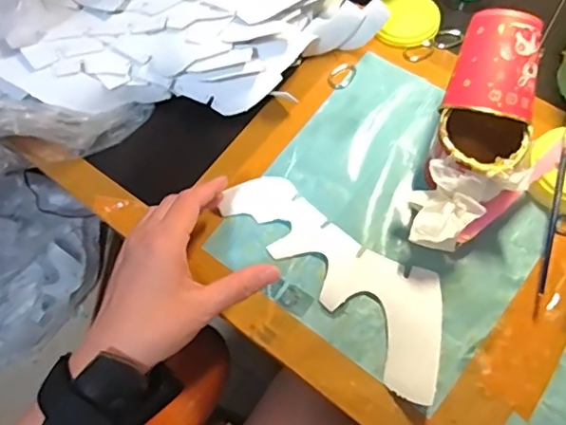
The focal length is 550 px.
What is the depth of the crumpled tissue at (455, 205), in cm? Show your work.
Opposite edges: (469, 171), (424, 246)
Actual size: about 6.8 cm
Size in pixels = sqrt((469 - 424)^2 + (246 - 171)^2) = 87 px
Depth = focal length * actual size / size in pixels = 550 * 6.8 / 87 = 43.0 cm
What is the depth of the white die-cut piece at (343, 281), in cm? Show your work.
Opposite edges: (225, 190), (431, 404)
Actual size: about 23.6 cm
Size in pixels = sqrt((431 - 225)^2 + (404 - 190)^2) = 297 px
Depth = focal length * actual size / size in pixels = 550 * 23.6 / 297 = 43.7 cm
